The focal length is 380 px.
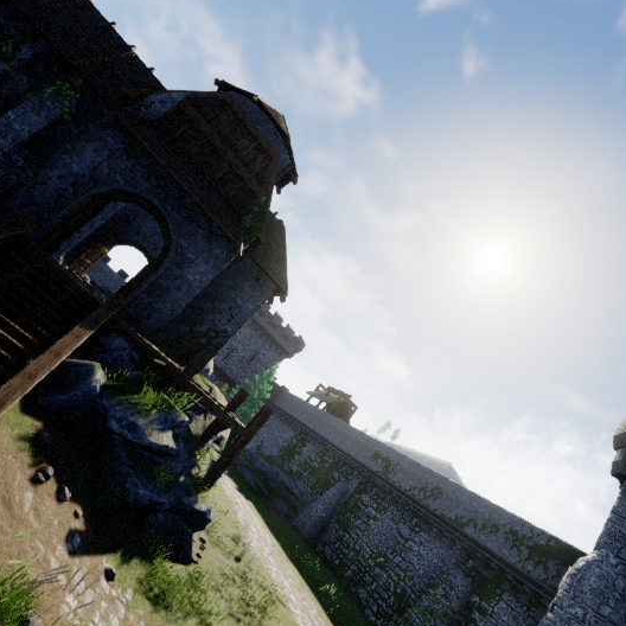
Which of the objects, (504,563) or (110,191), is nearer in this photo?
(110,191)

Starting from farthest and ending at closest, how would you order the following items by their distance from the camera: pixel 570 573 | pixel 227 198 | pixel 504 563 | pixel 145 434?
pixel 504 563 → pixel 570 573 → pixel 227 198 → pixel 145 434

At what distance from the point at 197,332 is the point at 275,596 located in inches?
441

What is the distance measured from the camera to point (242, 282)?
18.6 meters

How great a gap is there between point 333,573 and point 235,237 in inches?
1041

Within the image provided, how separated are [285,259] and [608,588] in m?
20.2

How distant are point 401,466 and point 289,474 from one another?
10.8m

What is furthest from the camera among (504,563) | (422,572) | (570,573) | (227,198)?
(422,572)

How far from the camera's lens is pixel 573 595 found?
15.5m

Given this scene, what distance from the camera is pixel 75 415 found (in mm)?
8794

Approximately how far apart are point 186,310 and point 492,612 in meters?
22.6

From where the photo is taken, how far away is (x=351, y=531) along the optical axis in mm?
30118

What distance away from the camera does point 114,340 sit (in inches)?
448

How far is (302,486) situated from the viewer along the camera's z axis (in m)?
38.1

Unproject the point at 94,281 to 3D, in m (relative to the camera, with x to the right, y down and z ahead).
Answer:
(-26.66, -3.81, 46.56)

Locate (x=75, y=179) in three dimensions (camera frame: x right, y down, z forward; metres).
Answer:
(-8.00, -4.48, 12.90)

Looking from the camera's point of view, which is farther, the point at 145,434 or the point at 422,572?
the point at 422,572

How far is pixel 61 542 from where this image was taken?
269 inches

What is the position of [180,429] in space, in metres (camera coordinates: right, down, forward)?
(-4.13, 3.65, 11.85)

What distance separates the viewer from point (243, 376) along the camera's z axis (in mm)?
51790

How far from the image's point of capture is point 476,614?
20559 millimetres

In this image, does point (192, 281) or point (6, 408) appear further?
point (192, 281)

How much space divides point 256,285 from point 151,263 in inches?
217
